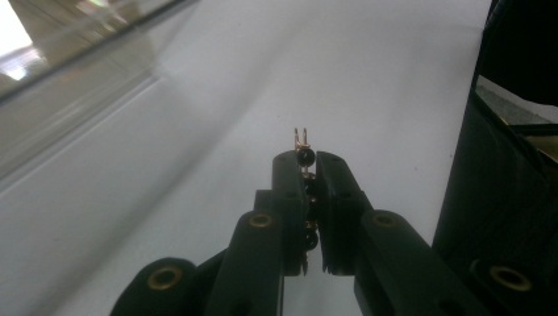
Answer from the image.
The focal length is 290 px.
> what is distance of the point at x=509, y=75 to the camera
116.8 centimetres
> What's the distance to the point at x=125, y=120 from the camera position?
16.0 centimetres
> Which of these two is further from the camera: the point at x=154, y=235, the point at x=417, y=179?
The point at x=417, y=179
